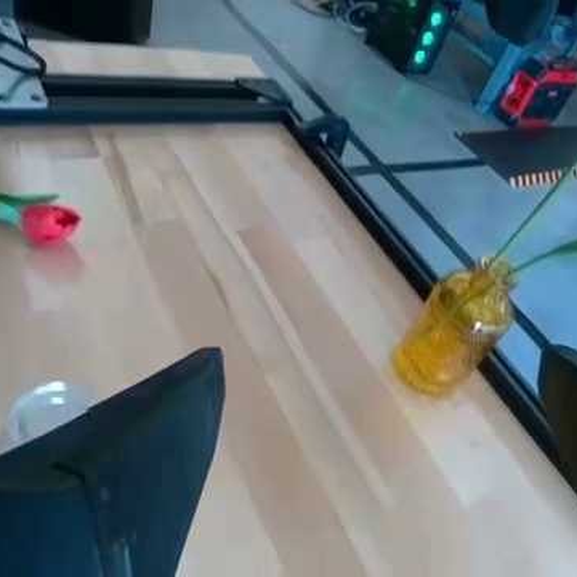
Scanning this image right to left, as in Arabic, would you reach the yellow vase after or before the centre? -> before
Turn this picture through a half turn: is the yellow vase then on the right or left of it? -> left
